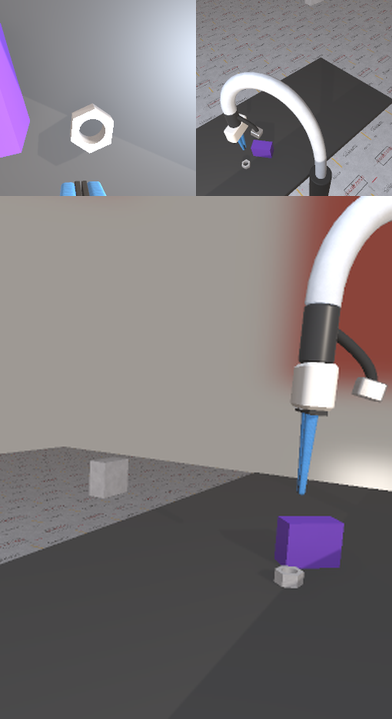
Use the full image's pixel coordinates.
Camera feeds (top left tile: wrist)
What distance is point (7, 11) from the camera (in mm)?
223

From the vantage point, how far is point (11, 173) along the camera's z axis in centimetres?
25.5

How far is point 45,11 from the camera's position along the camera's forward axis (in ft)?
0.74

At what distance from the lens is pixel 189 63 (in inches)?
9.93

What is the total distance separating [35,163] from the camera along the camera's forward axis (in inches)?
10.07

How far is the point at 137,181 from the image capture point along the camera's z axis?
0.27 metres
